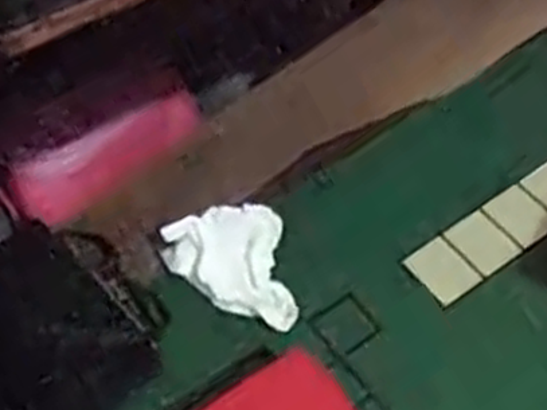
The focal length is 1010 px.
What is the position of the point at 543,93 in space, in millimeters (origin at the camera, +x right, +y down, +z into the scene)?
(174, -72, 637)

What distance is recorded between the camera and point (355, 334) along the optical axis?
0.55 metres

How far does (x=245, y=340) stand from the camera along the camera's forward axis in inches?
21.97

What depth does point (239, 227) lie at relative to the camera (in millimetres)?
562

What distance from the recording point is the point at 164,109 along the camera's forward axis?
615mm

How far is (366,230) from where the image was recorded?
0.58 meters

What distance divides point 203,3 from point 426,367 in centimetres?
23.5

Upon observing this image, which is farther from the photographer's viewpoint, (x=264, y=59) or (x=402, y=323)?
(x=264, y=59)

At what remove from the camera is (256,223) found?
562 millimetres

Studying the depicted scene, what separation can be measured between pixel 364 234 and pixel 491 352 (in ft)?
0.33

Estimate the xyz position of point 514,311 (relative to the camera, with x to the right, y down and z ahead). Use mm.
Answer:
(134, 59, 552)

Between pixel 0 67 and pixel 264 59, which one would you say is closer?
pixel 0 67

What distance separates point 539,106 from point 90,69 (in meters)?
0.28

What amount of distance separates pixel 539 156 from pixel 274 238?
176 mm

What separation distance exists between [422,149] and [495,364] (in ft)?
0.48

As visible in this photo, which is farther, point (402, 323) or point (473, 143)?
point (473, 143)

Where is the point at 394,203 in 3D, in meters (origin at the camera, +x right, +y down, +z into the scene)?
(0.071, -0.001, 0.591)

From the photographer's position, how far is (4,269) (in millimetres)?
619

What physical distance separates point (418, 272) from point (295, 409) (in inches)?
5.69

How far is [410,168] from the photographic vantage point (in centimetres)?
60.4

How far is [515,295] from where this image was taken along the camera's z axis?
56.0 centimetres
